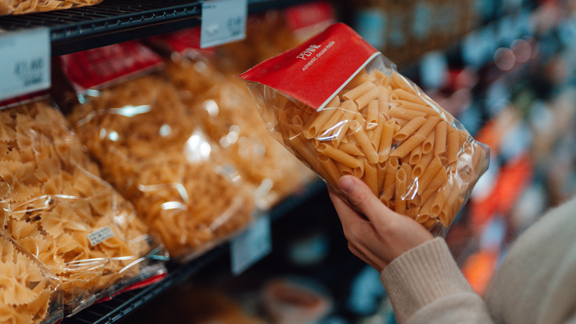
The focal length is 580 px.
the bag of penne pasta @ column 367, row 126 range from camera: 579 millimeters
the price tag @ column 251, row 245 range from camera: 781 millimeters
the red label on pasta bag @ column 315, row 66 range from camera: 592 millimeters
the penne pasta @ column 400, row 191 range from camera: 576 millimeters
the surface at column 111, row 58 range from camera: 777 millimeters
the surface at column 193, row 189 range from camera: 722 millimeters
